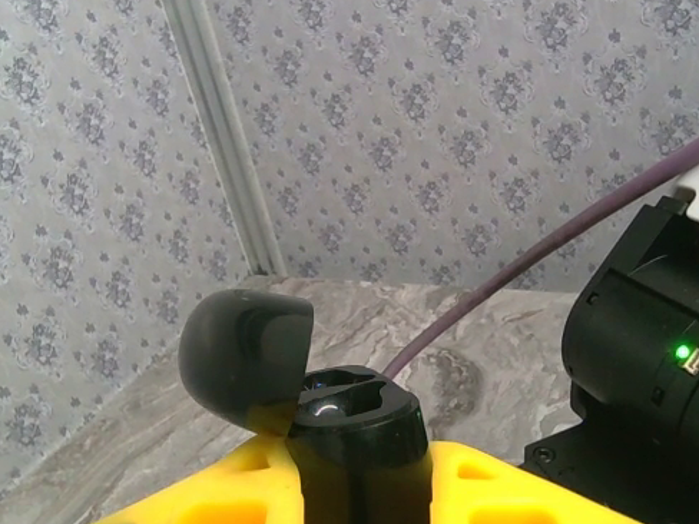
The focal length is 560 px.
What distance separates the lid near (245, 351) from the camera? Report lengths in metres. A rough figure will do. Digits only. 0.08
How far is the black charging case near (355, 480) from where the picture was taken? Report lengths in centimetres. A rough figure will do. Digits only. 7
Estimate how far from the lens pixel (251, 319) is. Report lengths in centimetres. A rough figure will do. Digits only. 8
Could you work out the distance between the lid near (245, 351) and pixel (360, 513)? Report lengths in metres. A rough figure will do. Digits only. 0.03
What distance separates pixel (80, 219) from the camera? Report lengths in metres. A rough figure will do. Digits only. 0.66
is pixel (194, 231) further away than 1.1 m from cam No
